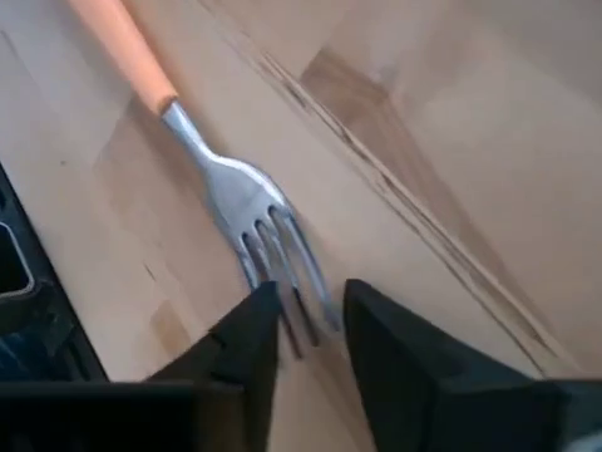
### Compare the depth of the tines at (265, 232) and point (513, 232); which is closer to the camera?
Point (513, 232) is nearer.

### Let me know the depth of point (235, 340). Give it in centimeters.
Estimated at 6.9 cm.

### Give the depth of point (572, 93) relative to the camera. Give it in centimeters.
Around 8.3 cm.

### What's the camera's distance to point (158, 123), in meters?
About 0.142 m.

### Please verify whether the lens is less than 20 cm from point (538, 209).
Yes

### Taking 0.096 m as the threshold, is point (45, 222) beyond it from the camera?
Yes

